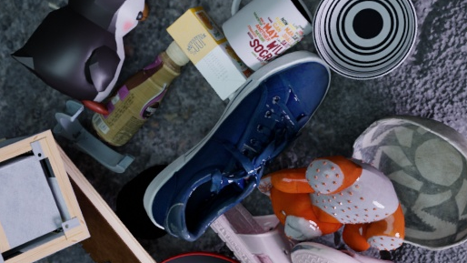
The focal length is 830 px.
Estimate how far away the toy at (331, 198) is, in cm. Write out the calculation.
Edges: (260, 190), (395, 191)
Physical size across the view ≈ 16.8 cm
Apparent size = √((395 - 260)² + (191 - 190)²) = 135 px
Distance = focal length × physical size / apparent size = 830 × 16.8 / 135 = 103.3 cm
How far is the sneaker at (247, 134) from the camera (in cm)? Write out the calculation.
Edges: (321, 59), (161, 228)
Physical size across the view ≈ 28.4 cm
Apparent size = √((321 - 161)² + (228 - 59)²) = 233 px
Distance = focal length × physical size / apparent size = 830 × 28.4 / 233 = 101.2 cm
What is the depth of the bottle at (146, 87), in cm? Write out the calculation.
Edges: (183, 50), (101, 139)
Physical size across the view ≈ 16.1 cm
Apparent size = √((183 - 101)² + (139 - 50)²) = 121 px
Distance = focal length × physical size / apparent size = 830 × 16.1 / 121 = 110.4 cm
